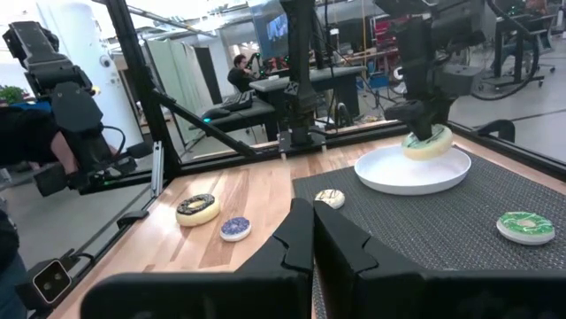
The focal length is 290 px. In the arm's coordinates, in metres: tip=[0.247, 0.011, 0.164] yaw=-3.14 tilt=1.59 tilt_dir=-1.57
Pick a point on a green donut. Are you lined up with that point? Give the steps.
Green donut: at (523, 222)
Where the gripper would land if it went straight down: below the picture
Offset right in the picture ≈ 0.238 m
Offset up in the picture ≈ 0.186 m
Picture right, in the arm's axes = (cos(yaw), sin(yaw)) = (cos(-3.14), sin(-3.14)) = (-1.000, -0.002)
Picture up, in the arm's axes = (-sin(yaw), cos(yaw)) = (0.002, -1.000)
Move = offset right × picture right + offset up × picture up = 0.238 × (-1.000, -0.002) + 0.186 × (0.002, -1.000) = (-0.238, -0.186) m
New position = tip + move = (0.247, 0.011) + (-0.238, -0.186) = (0.009, -0.175) m
Length of the move = √((-0.238)² + (-0.186)²) = 0.302 m
Lined up (within 0.02 m)? 0.302 ≥ 0.02, so no
